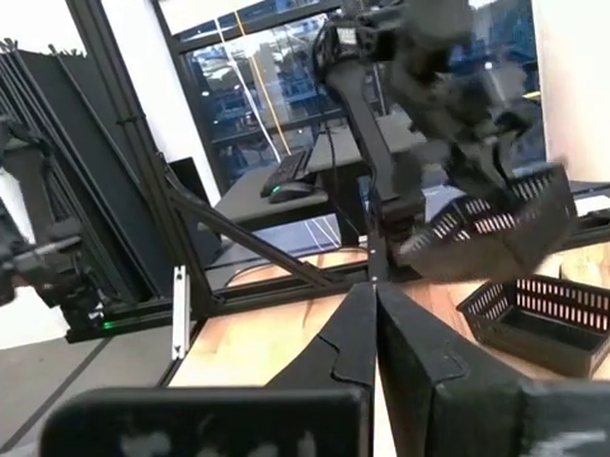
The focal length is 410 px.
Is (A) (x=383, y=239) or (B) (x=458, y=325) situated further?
(A) (x=383, y=239)

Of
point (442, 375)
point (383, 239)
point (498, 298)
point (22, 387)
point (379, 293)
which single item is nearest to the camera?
point (442, 375)

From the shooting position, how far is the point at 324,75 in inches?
25.35

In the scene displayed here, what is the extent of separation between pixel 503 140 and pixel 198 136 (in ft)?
11.769

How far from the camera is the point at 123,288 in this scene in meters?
2.902

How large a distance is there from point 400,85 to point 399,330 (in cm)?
42.2

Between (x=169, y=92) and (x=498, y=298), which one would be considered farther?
(x=169, y=92)

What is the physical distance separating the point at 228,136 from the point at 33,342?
214.6cm

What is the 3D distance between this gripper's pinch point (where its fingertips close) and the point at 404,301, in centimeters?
1.9

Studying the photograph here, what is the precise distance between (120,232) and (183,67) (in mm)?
1550

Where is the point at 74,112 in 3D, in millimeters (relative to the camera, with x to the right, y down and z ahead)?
(-1516, -768, 2817)

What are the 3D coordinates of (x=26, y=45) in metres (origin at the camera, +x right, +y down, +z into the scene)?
(-1.843, -1.218, 2.848)

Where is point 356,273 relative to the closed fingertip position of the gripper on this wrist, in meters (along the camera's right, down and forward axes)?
(0.072, 0.061, 0.610)

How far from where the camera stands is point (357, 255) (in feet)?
2.645

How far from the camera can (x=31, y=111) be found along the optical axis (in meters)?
2.649

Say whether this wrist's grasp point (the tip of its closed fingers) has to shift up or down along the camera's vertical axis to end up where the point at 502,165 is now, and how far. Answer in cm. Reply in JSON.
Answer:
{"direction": "up", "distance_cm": 8.0}

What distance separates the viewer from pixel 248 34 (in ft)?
11.117

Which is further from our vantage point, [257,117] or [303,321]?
[257,117]

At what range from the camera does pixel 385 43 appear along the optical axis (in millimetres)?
447

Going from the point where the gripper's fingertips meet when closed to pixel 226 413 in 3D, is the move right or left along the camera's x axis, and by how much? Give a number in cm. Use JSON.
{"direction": "left", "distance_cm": 2.6}

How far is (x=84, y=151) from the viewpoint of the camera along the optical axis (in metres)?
2.785

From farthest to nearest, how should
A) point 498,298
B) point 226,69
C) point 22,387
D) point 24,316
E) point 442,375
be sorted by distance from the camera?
1. point 226,69
2. point 24,316
3. point 22,387
4. point 498,298
5. point 442,375

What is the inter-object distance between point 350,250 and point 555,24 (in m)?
0.534

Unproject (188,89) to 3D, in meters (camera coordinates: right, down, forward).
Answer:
(-0.986, -1.190, 3.587)

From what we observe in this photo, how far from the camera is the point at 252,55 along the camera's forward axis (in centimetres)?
343.9

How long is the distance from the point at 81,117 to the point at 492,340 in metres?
3.068

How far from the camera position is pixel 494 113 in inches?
15.28
